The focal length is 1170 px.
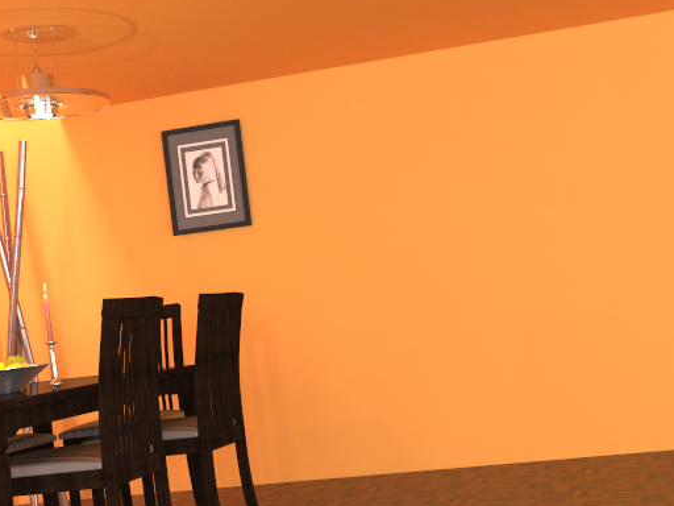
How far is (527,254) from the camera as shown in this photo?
15.4ft

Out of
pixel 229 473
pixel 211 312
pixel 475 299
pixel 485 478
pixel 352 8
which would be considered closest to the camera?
pixel 211 312

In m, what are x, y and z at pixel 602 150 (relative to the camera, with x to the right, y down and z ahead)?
(1.06, -0.41, 4.60)

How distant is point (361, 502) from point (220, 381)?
2.84ft

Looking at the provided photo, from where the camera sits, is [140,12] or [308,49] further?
[308,49]

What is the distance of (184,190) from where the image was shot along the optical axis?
512cm

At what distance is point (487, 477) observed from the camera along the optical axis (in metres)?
4.41

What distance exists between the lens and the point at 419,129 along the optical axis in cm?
483

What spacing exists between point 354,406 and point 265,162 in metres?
1.10

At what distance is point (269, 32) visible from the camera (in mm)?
4222

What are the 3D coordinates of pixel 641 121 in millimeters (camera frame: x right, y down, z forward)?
(1202, -518, 4554)

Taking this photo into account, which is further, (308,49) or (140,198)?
(140,198)

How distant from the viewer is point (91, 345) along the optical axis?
5.27m

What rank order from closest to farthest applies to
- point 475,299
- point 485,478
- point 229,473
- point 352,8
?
point 352,8
point 485,478
point 475,299
point 229,473

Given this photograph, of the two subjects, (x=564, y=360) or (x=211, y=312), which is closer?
(x=211, y=312)

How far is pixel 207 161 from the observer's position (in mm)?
5096

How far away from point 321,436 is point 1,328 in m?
1.58

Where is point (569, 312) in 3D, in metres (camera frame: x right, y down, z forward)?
(0.93, 0.24, 4.63)

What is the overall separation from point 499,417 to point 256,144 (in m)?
1.55

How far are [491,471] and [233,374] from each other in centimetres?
131

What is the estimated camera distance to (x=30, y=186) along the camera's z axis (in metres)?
5.37

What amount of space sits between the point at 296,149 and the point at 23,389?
178 cm

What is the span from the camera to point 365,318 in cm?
489
